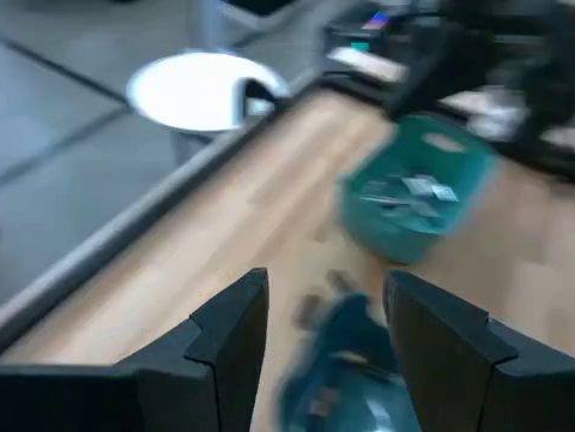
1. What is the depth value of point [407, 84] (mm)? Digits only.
300
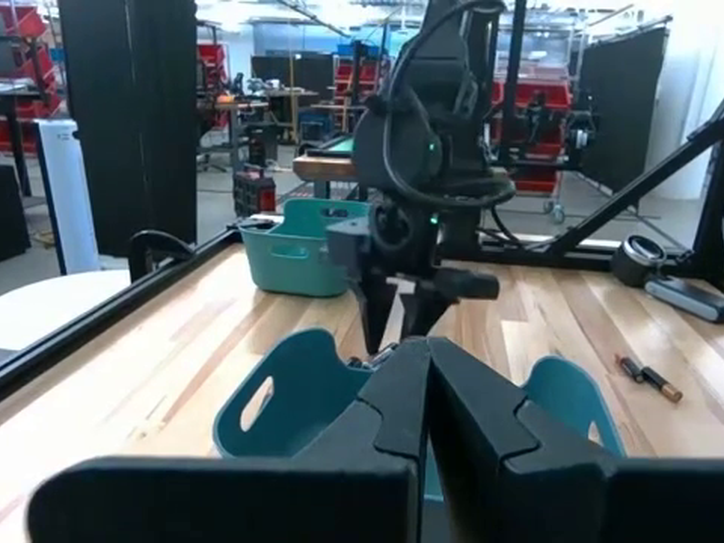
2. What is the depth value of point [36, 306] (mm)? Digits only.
1034
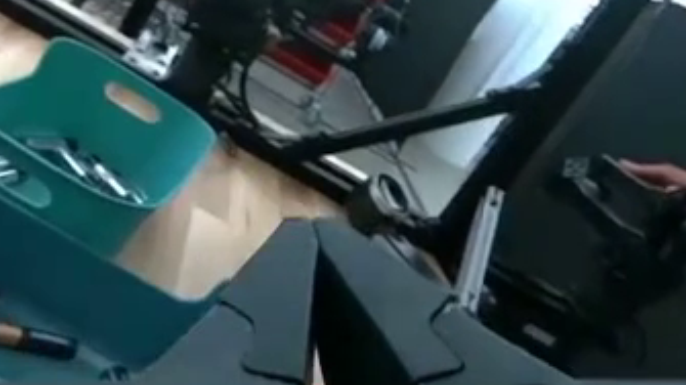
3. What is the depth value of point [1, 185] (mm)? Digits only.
345
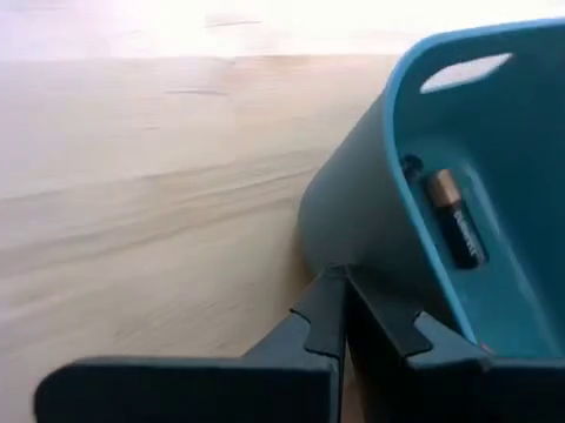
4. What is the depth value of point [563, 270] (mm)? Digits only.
178
